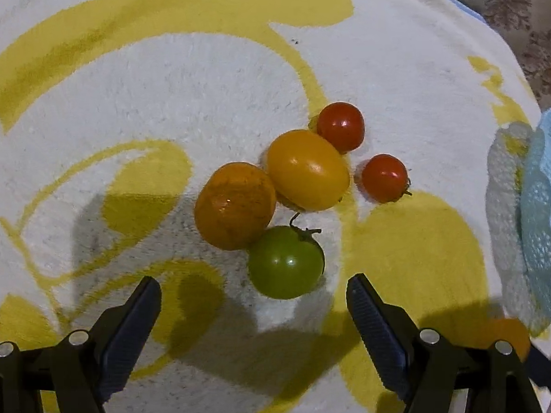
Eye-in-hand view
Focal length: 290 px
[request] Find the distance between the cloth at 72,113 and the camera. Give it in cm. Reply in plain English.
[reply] Its depth is about 14.1 centimetres.
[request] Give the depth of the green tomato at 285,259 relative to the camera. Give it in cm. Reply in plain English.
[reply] 11.6 centimetres or so.
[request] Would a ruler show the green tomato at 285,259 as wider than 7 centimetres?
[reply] No
